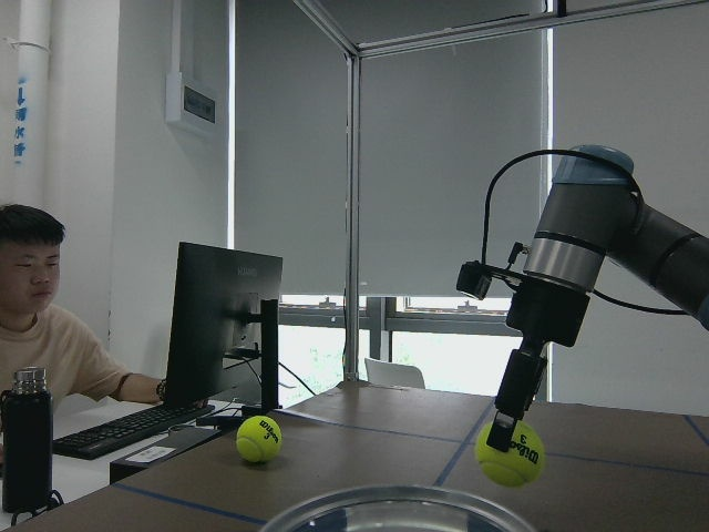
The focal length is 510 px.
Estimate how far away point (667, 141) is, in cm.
214.6
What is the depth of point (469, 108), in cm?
250.2
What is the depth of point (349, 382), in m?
1.37
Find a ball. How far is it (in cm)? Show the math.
Location: (513, 468)
Endpoints: (475, 453), (544, 453)
Size in pixels = 544 − 475 = 69 px
Real size ≈ 7.3 cm
Depth = focal length × real size ÷ size in pixels = 510 × 7.3 ÷ 69 = 54.0 cm
